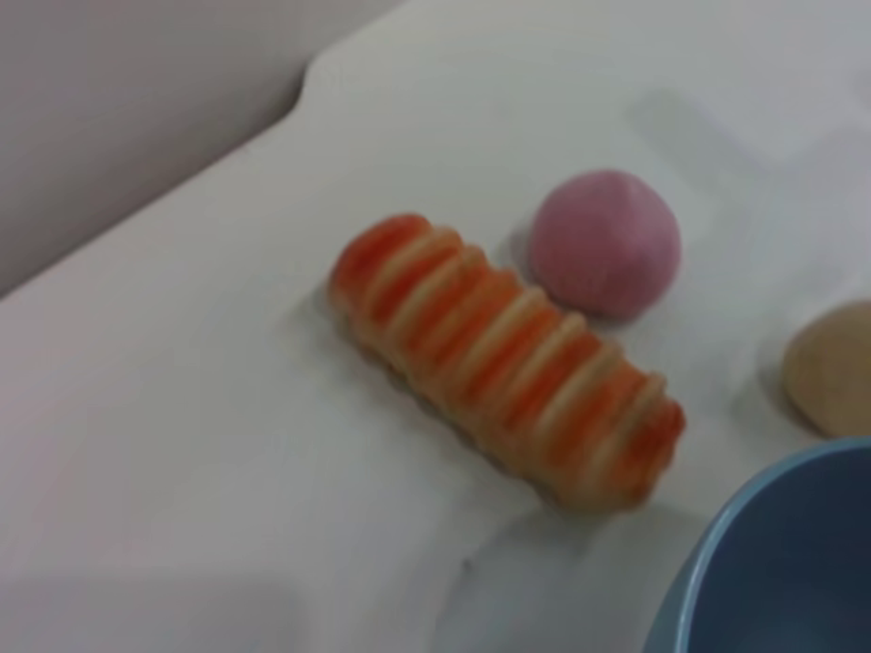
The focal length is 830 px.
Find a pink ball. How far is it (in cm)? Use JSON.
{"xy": [604, 241], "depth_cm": 32.9}
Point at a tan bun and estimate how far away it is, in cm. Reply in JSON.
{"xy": [833, 369], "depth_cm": 31.8}
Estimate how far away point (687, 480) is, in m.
0.31
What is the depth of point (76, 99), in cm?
32.5
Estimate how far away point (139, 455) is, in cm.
28.4
